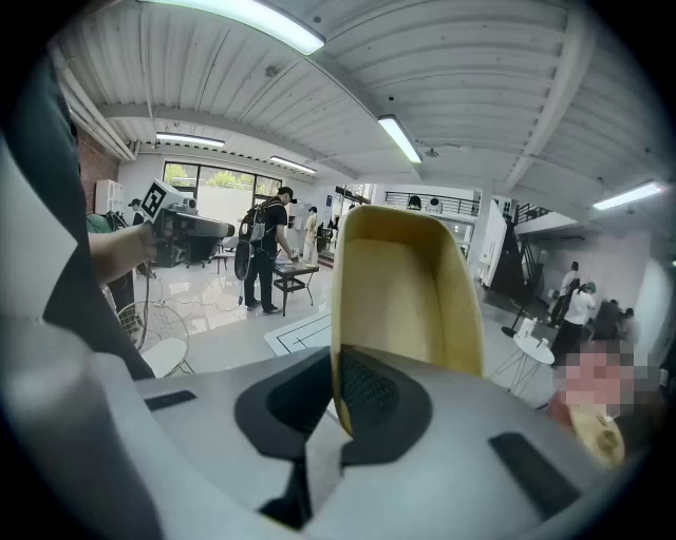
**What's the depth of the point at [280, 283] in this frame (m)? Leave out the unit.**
2.25

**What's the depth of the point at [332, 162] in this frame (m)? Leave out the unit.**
3.40

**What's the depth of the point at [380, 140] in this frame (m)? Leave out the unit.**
2.24

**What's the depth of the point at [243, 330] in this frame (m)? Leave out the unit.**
1.70

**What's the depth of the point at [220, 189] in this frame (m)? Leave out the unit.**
3.66

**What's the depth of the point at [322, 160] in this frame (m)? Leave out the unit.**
3.19

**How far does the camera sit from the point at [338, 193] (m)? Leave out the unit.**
5.67

